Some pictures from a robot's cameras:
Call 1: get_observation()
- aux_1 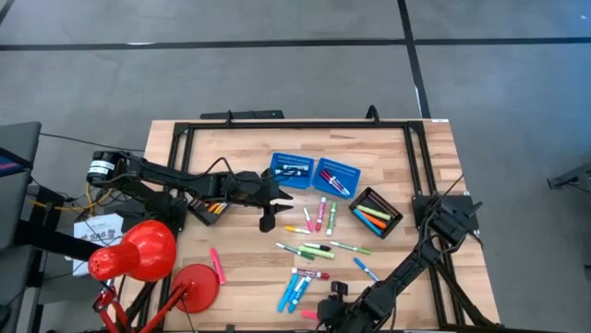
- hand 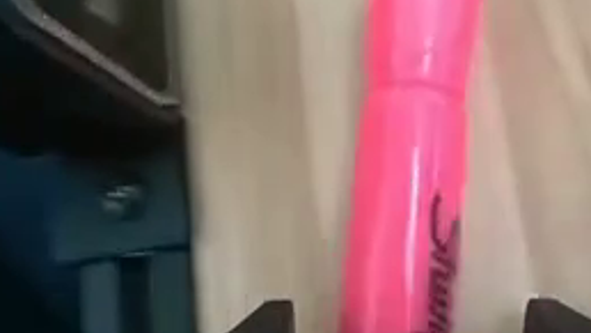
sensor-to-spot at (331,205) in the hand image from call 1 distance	12.0 cm
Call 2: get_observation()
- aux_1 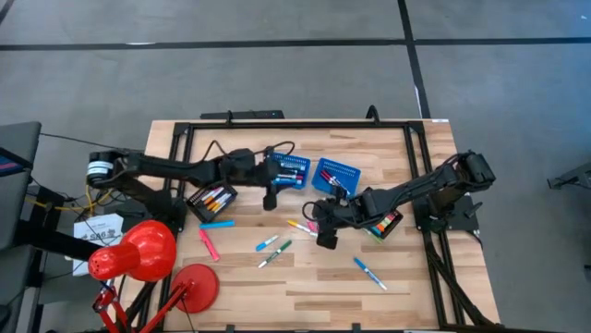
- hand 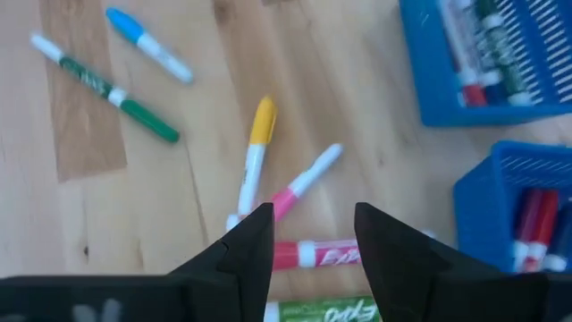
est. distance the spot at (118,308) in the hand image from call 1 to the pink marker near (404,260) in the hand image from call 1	5.0 cm
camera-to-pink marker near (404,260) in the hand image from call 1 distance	10.5 cm
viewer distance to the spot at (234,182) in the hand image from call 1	12.5 cm
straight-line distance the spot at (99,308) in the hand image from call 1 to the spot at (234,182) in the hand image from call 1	3.1 cm
